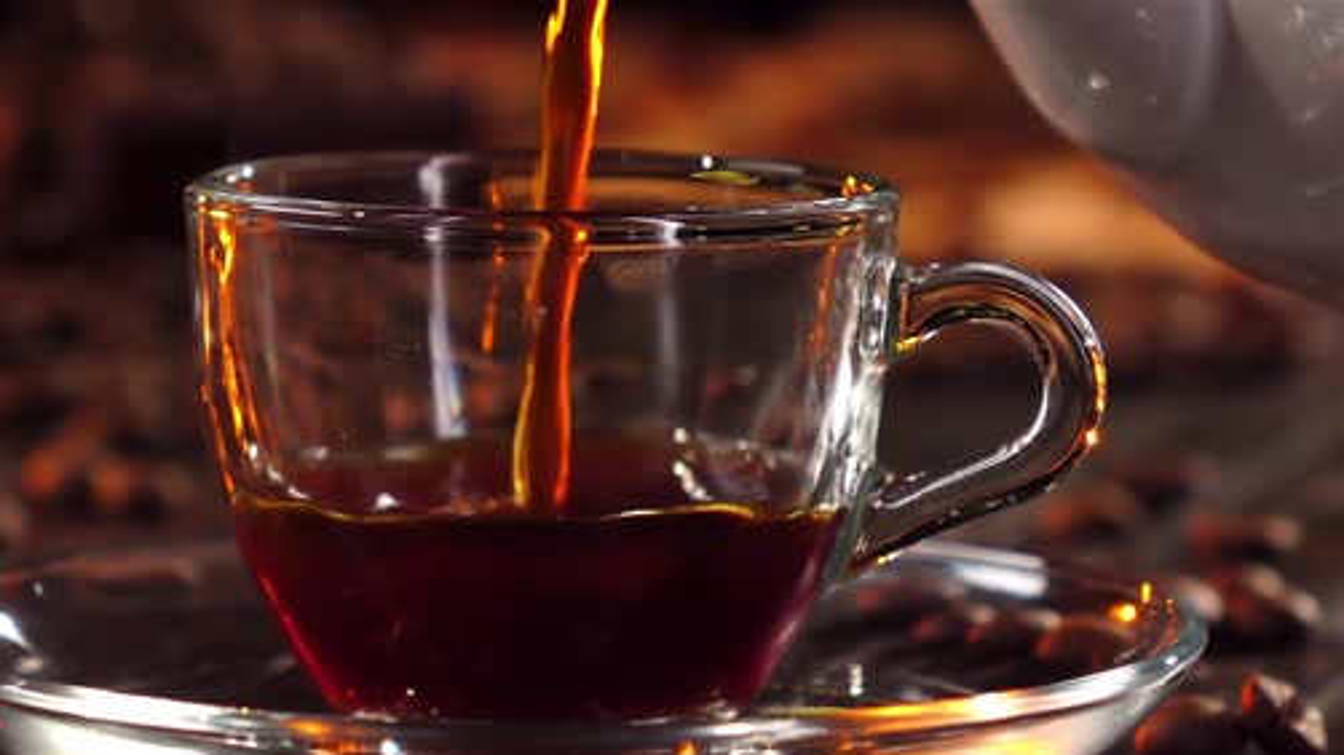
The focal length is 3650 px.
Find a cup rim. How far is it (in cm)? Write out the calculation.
Location: (732, 172)
Endpoints: (191, 188), (898, 194)
Span in the image = sqrt((898 - 191)**2 + (194 - 188)**2) = 707 px
Real span ~ 7.1 cm
Depth = focal length * real span / span in the image = 3650 * 7.1 / 707 = 36.7 cm
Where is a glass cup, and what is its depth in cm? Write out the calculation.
Location: (582, 418)
Endpoints: (212, 427), (1096, 402)
Span in the image = sqrt((1096 - 212)**2 + (427 - 402)**2) = 884 px
Real span ~ 8.9 cm
Depth = focal length * real span / span in the image = 3650 * 8.9 / 884 = 36.7 cm
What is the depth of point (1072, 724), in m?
0.343
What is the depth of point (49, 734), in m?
0.341
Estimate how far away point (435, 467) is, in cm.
37.4
